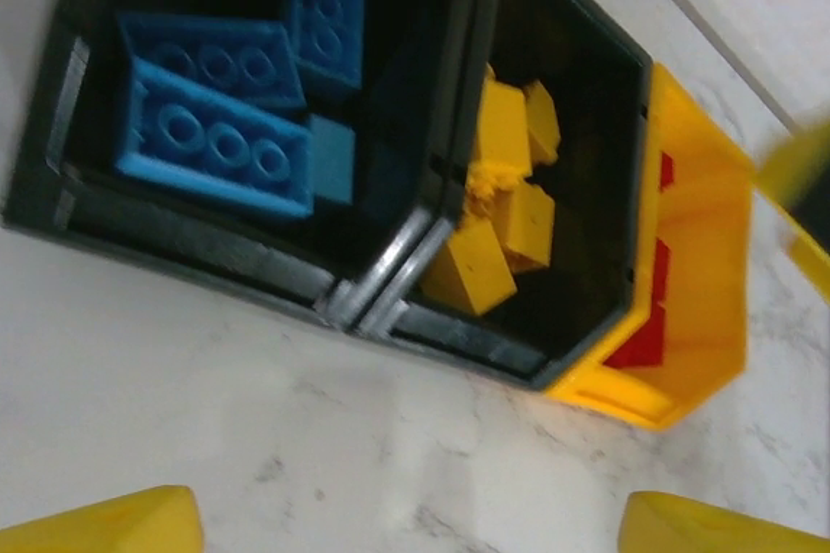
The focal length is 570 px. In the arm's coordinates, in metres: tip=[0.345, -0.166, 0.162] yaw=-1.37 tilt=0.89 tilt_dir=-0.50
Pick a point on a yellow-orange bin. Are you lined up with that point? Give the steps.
Yellow-orange bin: at (701, 214)
Where the gripper would land if lowered vertically: (165, 456)
Offset right in the picture ~ 0.311 m
Offset up in the picture ~ 0.147 m
Picture right, in the arm's axes = (cos(yaw), sin(yaw)) = (cos(-1.37), sin(-1.37)) = (0.199, -0.980)
Picture up, in the arm's axes = (-sin(yaw), cos(yaw)) = (0.980, 0.199)
Move = offset right * picture right + offset up * picture up = 0.311 * (0.199, -0.980) + 0.147 * (0.980, 0.199) = (0.206, -0.276) m
Target = tip + move = (0.345, -0.166) + (0.206, -0.276) = (0.551, -0.442) m
Length of the move = sqrt(0.206**2 + (-0.276)**2) = 0.344 m
Lined up (within 0.02 m)? 0.344 >= 0.02, so no
